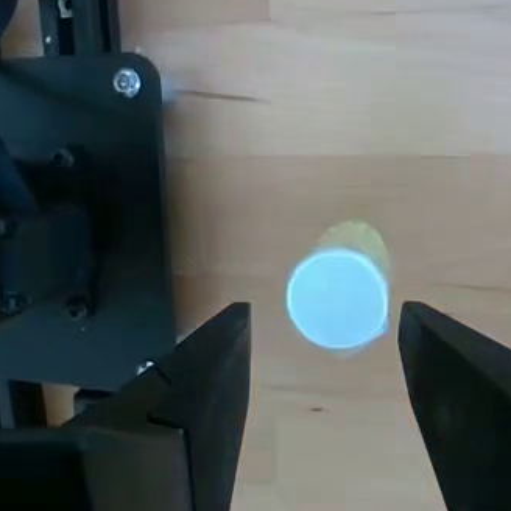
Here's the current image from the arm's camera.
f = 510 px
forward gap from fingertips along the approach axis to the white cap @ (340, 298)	0.021 m
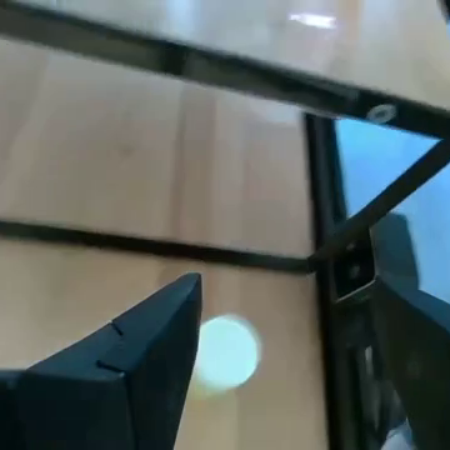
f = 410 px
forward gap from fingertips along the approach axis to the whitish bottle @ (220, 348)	0.032 m
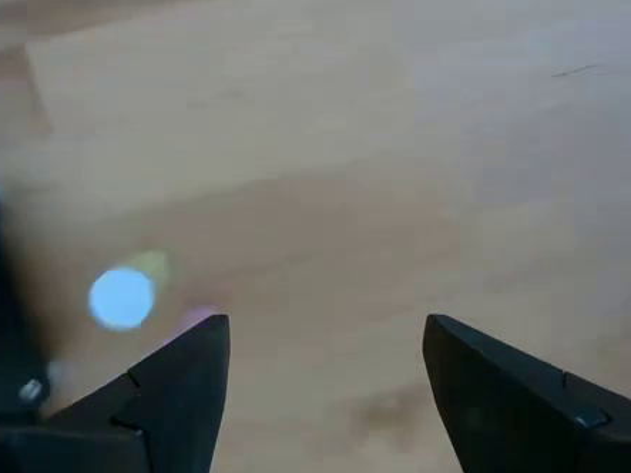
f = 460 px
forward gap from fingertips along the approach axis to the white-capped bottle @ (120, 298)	0.087 m
